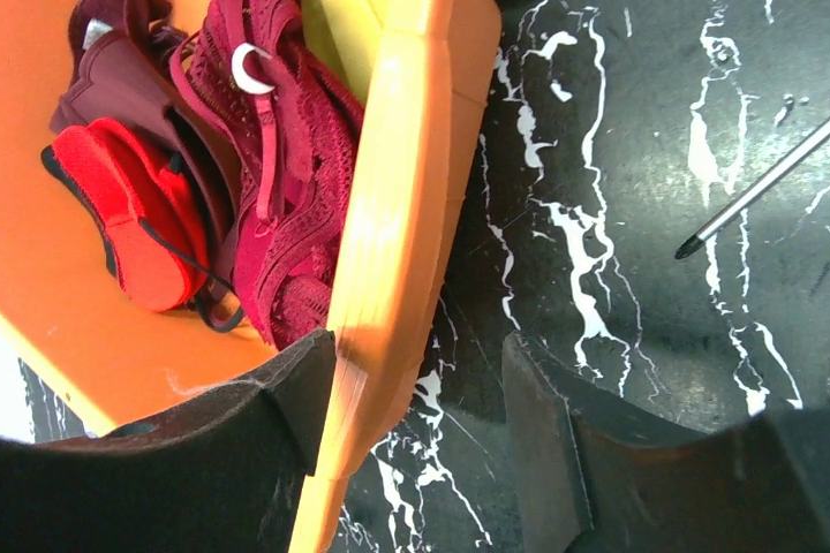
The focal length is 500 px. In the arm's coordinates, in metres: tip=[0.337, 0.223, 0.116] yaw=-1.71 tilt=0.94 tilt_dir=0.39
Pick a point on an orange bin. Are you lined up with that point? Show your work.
Orange bin: at (126, 360)
Going straight down, the gripper lands at: (414, 340)
Gap right in the image ≈ -0.229 m
Gap up in the image ≈ -0.042 m
Image right, in the arm's axes = (cos(yaw), sin(yaw)) = (cos(-1.71), sin(-1.71)) = (-0.139, -0.990)
Image up, in the arm's axes = (-sin(yaw), cos(yaw)) = (0.990, -0.139)
Move = gap right * image right + gap up * image up = -0.229 * (-0.139, -0.990) + (-0.042) * (0.990, -0.139) = (-0.010, 0.233) m
New position = tip + move = (0.337, 0.223) + (-0.010, 0.233) = (0.327, 0.456) m
Distance to move = sqrt((-0.010)^2 + 0.233^2) = 0.233 m
Lined up (within 0.02 m)? 0.233 >= 0.02, so no
